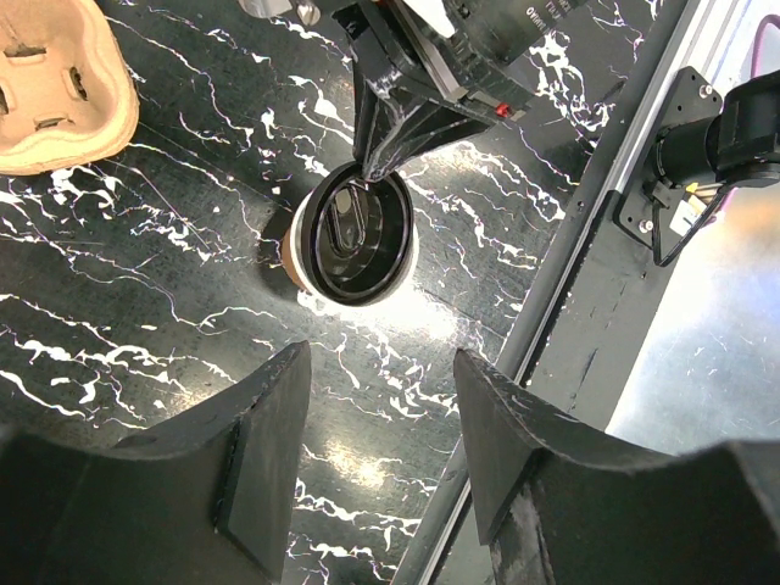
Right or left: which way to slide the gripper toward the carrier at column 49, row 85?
left

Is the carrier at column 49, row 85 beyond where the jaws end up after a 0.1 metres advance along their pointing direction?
yes

